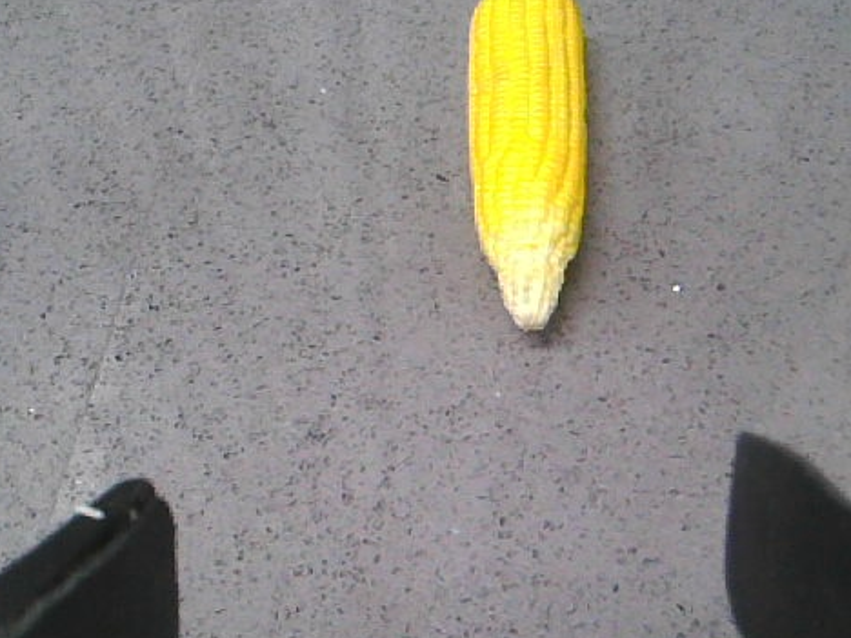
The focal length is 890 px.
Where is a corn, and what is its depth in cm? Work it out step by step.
Position in the image: (528, 86)
Endpoints: (471, 154), (584, 154)
Span in pixels = 584 − 471 = 113 px
Actual span ≈ 4.4 cm
Distance from the camera = focal length × actual span ÷ span in pixels = 890 × 4.4 ÷ 113 = 34.7 cm
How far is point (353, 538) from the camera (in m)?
0.294
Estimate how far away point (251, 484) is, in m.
0.306
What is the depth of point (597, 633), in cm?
27.6
